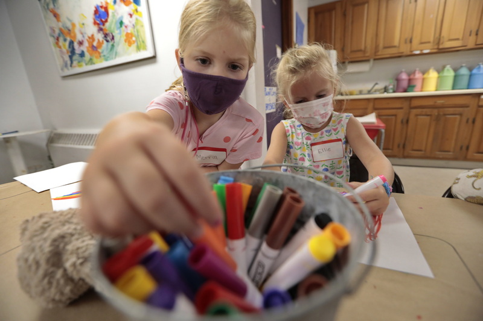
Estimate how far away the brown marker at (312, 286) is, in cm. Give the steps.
Edge pixels: (297, 296), (327, 279)
Actual size across the line of sight ≈ 2.8 cm
Size in pixels = √((327 − 297)² + (296 − 279)²) = 34 px
Focal length ≈ 220 px
Distance from the camera = focal length × actual size ÷ size in pixels = 220 × 2.8 ÷ 34 = 18.1 cm
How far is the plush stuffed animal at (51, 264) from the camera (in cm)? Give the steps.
Edge pixels: (55, 211), (55, 307)
Actual size across the line of sight ≈ 12.1 cm
Size in pixels = 307 − 211 = 96 px
Distance from the camera = focal length × actual size ÷ size in pixels = 220 × 12.1 ÷ 96 = 27.7 cm
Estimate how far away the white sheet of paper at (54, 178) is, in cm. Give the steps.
Edge pixels: (16, 180), (86, 162)
Actual size across the line of sight ≈ 25.5 cm
Size in pixels = √((86 − 16)² + (180 − 162)²) = 72 px
Distance from the camera = focal length × actual size ÷ size in pixels = 220 × 25.5 ÷ 72 = 77.9 cm
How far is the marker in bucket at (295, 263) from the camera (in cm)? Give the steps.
Edge pixels: (262, 289), (332, 241)
Actual size across the line of sight ≈ 6.8 cm
Size in pixels = √((332 − 262)² + (289 − 241)²) = 85 px
Distance from the camera = focal length × actual size ÷ size in pixels = 220 × 6.8 ÷ 85 = 17.6 cm
